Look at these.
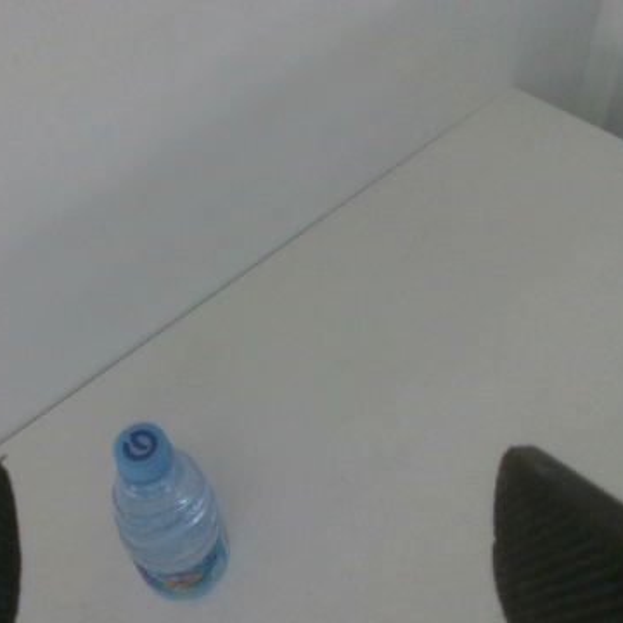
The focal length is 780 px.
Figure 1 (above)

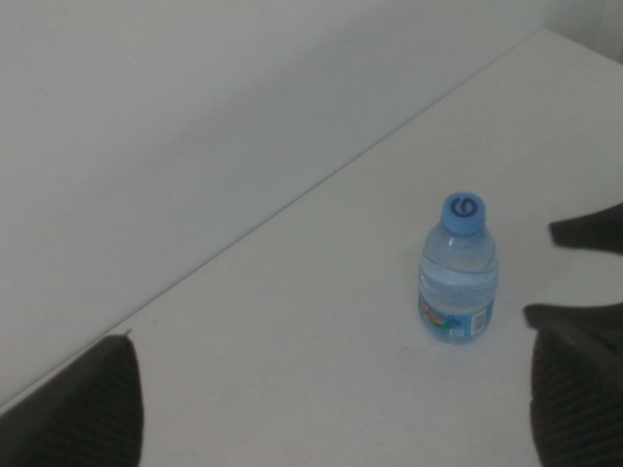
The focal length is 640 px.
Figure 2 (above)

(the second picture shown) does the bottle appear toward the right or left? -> right
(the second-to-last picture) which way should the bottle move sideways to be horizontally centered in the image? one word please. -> right
